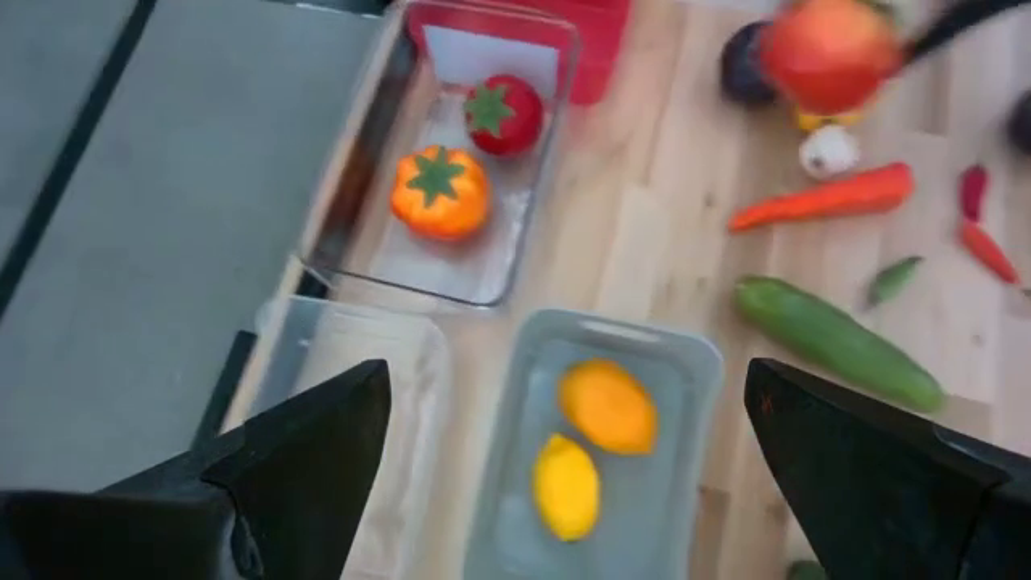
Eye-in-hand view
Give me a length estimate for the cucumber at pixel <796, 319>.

I'd put the cucumber at pixel <796, 319> at 0.164 metres.

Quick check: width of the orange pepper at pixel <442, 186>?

Around 0.077 metres, I'd say.

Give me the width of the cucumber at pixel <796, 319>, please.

Somewhere near 0.040 metres.

